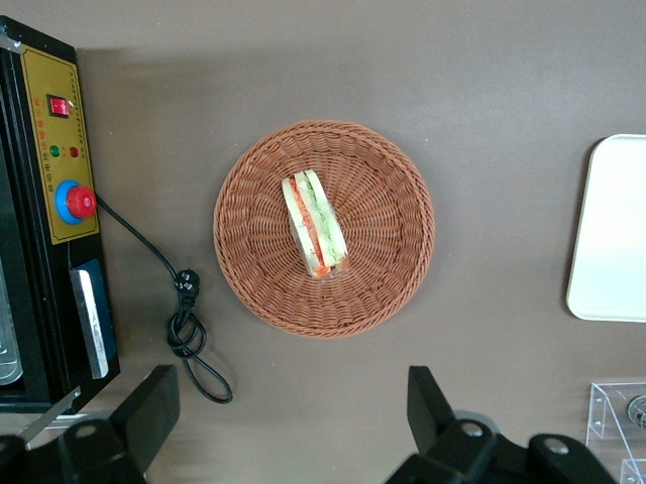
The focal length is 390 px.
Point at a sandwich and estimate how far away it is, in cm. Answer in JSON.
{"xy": [317, 232], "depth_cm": 46.9}
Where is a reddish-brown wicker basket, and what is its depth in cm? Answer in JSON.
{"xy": [375, 189], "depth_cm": 54.3}
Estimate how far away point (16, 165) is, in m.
0.44
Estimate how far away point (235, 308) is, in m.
0.60
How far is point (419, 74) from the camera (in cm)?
52.5
